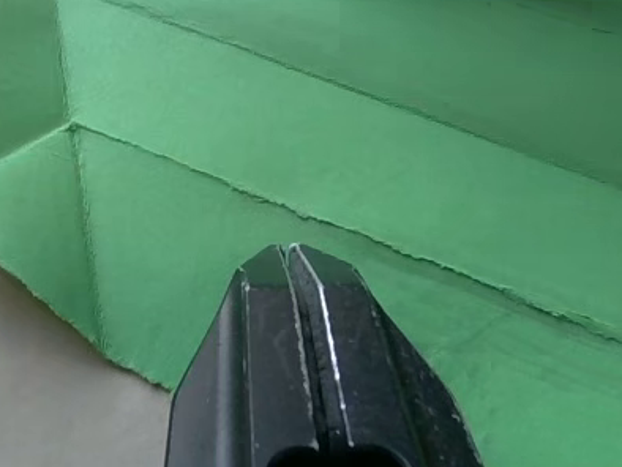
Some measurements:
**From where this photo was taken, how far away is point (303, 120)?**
roughly 11.9 cm

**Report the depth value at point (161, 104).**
roughly 11.7 cm

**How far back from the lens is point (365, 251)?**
roughly 10.6 cm

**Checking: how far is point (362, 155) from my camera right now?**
roughly 11.7 cm

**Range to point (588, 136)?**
roughly 12.5 cm

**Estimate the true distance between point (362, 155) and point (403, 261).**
roughly 2.3 cm

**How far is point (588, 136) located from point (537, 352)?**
roughly 4.9 cm

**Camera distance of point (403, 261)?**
roughly 10.6 cm

